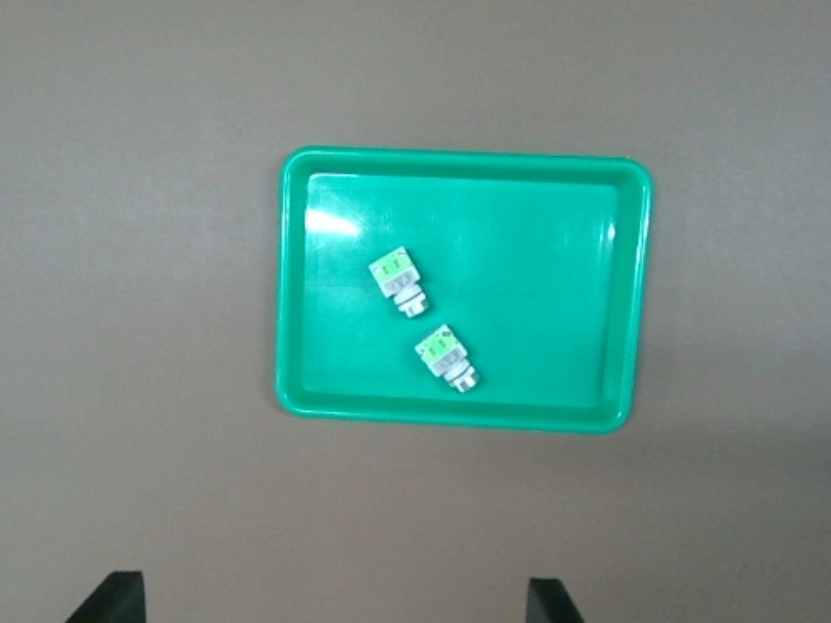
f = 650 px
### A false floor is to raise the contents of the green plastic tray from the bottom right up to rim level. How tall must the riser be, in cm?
2.2

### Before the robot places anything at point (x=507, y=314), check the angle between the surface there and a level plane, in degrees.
0

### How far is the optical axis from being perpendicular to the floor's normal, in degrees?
86

